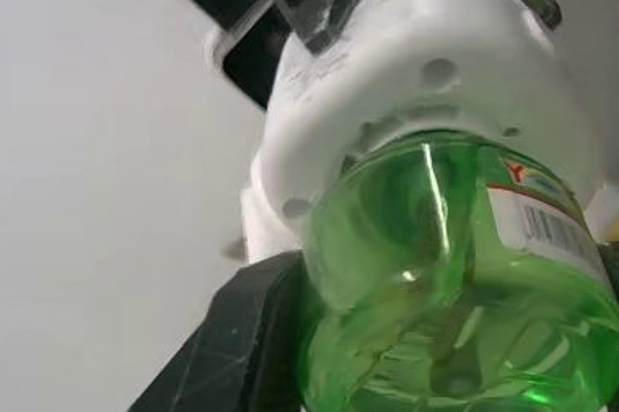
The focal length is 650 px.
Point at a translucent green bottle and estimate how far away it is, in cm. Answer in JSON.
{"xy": [468, 341], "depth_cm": 7.9}
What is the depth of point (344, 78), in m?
0.098
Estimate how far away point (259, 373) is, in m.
0.068
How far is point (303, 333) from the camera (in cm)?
8.2
